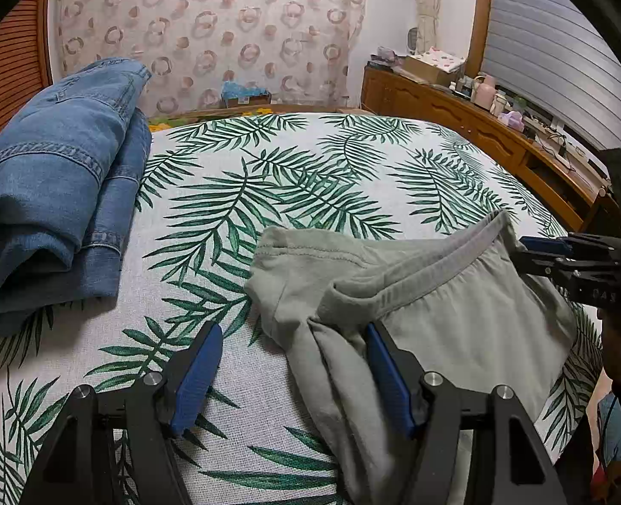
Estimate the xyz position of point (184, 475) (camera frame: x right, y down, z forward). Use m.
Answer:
(-0.047, 0.087, 0.066)

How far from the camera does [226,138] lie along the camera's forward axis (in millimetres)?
267

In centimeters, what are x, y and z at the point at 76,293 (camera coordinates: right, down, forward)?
(-12.1, 2.0, 9.6)

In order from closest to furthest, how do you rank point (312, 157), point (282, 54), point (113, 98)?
point (113, 98) < point (312, 157) < point (282, 54)

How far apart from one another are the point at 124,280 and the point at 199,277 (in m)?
0.048

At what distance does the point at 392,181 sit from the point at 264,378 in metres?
0.204

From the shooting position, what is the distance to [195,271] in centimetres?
13.8

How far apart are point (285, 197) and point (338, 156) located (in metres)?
0.093

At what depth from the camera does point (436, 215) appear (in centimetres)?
20.8

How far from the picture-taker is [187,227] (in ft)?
0.531

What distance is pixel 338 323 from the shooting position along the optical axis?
10.7 cm

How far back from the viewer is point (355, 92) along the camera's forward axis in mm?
1839

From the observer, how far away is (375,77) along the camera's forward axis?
167.1 centimetres

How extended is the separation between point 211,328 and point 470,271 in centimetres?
15.5

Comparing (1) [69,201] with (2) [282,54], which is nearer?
(1) [69,201]

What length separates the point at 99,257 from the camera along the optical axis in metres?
0.109

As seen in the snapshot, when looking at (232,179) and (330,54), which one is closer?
(232,179)

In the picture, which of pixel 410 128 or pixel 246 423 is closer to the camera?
pixel 246 423

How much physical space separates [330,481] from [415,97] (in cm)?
187.1

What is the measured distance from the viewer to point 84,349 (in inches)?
3.60

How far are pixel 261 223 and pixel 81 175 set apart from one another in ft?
0.389

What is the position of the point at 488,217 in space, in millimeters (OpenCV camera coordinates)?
(144, -29, 177)

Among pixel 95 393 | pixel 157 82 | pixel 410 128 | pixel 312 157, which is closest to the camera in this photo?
pixel 95 393
